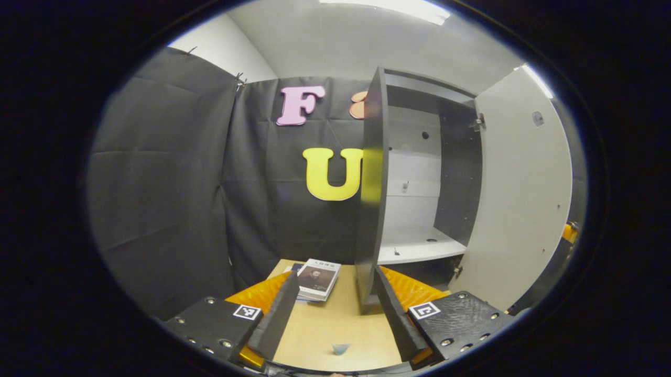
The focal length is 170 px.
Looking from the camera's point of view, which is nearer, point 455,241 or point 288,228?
point 455,241

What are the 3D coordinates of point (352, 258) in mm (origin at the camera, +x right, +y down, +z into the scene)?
(112, 489, 991)

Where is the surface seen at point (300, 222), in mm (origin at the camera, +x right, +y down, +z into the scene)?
(-208, 213, 964)

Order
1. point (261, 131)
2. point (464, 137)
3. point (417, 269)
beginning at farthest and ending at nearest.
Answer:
point (261, 131)
point (417, 269)
point (464, 137)

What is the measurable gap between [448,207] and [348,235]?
0.589 m

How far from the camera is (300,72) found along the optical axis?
6.545 feet

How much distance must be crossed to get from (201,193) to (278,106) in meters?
0.791

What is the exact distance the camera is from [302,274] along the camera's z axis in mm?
691

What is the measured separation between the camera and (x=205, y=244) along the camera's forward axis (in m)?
0.715

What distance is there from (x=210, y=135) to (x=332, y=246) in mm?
1107

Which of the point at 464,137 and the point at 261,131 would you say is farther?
the point at 261,131

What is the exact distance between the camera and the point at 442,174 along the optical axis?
694mm

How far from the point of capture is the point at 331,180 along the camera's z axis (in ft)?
3.119

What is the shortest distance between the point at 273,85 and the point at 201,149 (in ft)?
2.275

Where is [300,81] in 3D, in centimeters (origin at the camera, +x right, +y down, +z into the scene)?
(-24.7, -89.4, 93.9)

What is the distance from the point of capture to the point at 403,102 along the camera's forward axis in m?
0.574

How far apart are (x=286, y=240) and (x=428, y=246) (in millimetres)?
802

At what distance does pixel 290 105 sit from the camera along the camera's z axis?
36.87 inches

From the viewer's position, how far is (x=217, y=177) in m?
0.868

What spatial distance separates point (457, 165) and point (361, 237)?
21.40 inches

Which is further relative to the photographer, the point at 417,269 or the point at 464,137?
the point at 417,269

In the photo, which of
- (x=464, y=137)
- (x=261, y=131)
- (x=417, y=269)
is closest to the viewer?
(x=464, y=137)

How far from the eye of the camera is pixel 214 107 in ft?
2.482
